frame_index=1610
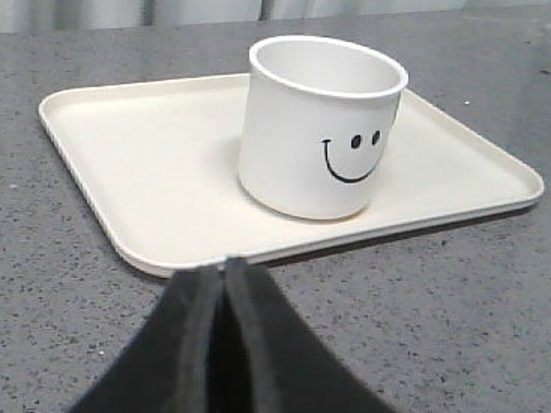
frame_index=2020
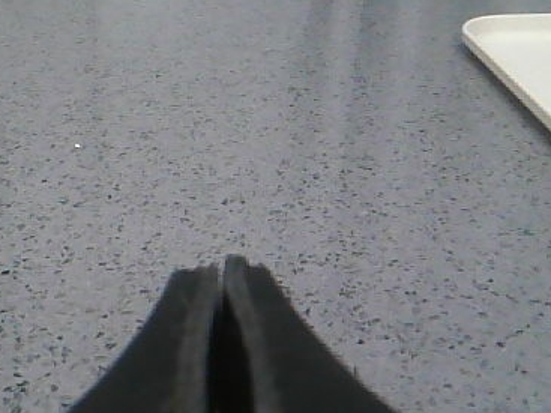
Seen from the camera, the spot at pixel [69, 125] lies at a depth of 355 mm.
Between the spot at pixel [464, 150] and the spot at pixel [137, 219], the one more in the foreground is the spot at pixel [137, 219].
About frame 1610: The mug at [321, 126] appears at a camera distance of 403 mm.
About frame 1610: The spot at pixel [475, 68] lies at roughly 730 mm from the camera.
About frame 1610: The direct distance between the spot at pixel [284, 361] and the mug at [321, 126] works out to 321 mm.
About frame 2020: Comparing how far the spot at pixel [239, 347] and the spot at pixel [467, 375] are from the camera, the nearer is the spot at pixel [239, 347].
